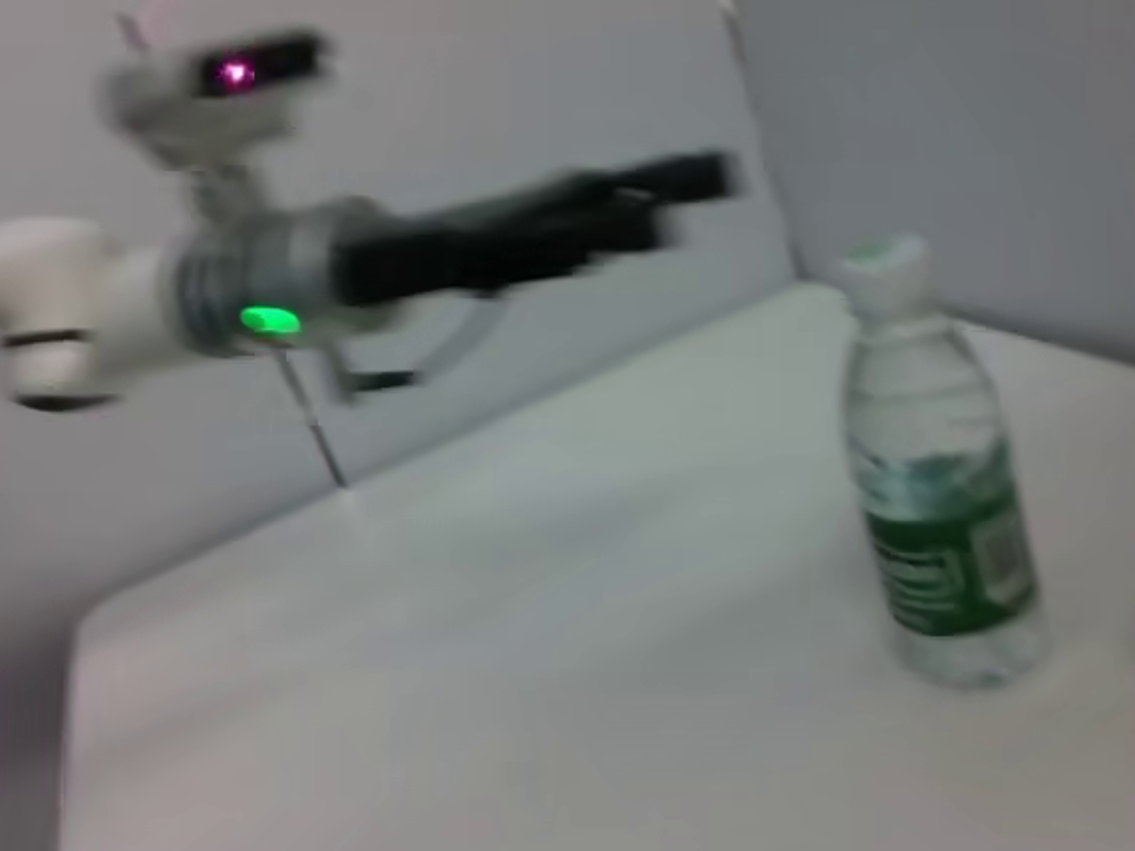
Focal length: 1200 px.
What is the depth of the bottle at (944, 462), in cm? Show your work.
Physical size ≈ 5.7 cm
Endpoints: (856, 485), (1008, 447)
Apparent size = √((1008 - 856)² + (485 - 447)²) = 157 px
Distance from the camera = focal length · physical size / apparent size = 1200 · 5.7 / 157 = 43.6 cm
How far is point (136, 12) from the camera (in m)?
0.755
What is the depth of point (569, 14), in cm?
87.0
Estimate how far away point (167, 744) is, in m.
0.629
